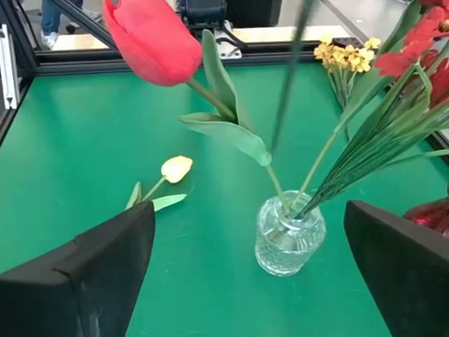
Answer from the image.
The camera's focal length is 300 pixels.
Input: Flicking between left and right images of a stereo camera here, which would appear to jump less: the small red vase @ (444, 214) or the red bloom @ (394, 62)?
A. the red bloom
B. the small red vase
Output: B
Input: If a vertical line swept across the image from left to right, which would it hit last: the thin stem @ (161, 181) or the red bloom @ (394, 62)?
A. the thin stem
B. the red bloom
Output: B
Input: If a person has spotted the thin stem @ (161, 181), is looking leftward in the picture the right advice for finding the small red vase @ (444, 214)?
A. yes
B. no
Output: B
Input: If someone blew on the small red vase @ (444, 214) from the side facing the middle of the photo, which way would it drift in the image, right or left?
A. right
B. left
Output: A
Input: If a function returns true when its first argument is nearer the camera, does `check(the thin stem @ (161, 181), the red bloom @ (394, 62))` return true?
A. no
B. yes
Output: A
